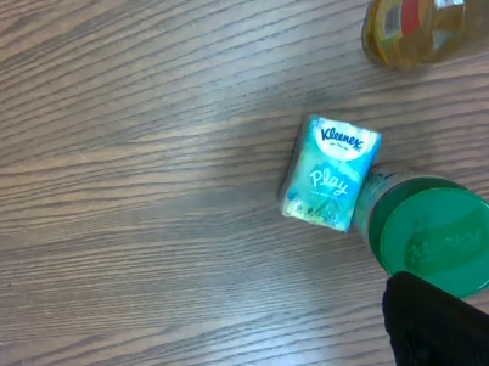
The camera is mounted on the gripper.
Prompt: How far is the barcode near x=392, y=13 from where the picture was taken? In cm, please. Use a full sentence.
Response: Measured from the camera, the barcode near x=392, y=13 is 22.4 cm away.

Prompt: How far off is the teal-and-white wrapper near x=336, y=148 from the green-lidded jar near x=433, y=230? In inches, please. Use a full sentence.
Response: The distance from the green-lidded jar near x=433, y=230 to the teal-and-white wrapper near x=336, y=148 is 3.0 in.

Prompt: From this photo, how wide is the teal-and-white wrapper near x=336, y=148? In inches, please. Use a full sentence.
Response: The physical width of the teal-and-white wrapper near x=336, y=148 comes out to 1.9 in.

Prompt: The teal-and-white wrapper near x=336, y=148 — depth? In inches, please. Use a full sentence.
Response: From the viewpoint of this photo, the teal-and-white wrapper near x=336, y=148 is 10.4 in away.

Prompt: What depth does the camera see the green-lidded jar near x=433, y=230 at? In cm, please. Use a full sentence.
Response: From the lens, the green-lidded jar near x=433, y=230 is about 21.4 cm away.

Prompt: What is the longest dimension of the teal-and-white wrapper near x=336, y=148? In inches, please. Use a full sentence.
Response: The physical length of the teal-and-white wrapper near x=336, y=148 comes to roughly 2.8 in.

